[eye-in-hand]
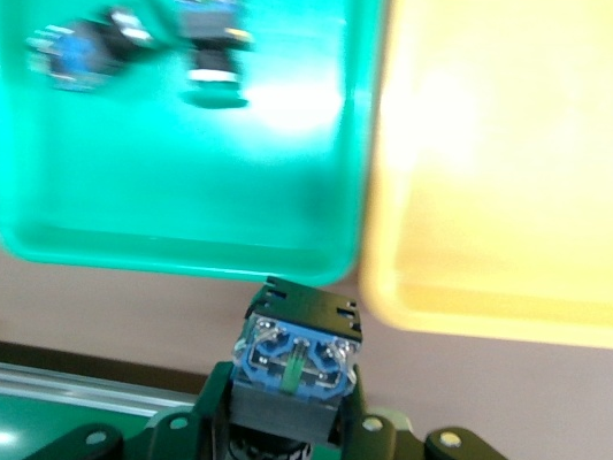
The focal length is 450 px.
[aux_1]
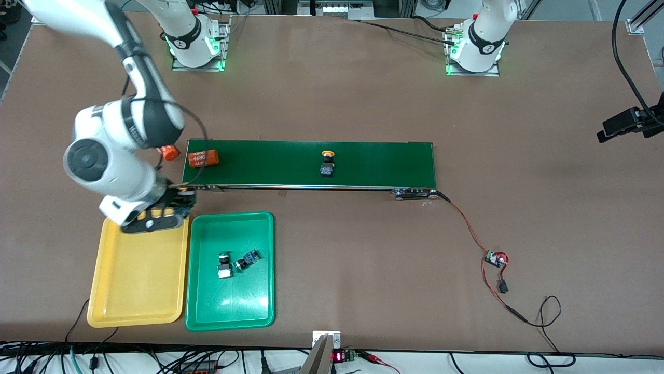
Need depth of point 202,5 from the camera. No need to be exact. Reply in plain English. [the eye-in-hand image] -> About 27 cm from the camera.
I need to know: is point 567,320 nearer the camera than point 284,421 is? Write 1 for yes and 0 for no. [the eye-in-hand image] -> 0
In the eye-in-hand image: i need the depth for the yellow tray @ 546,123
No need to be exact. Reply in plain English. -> It's roughly 30 cm from the lens.
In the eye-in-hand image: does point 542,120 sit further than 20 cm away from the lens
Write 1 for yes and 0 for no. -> 1
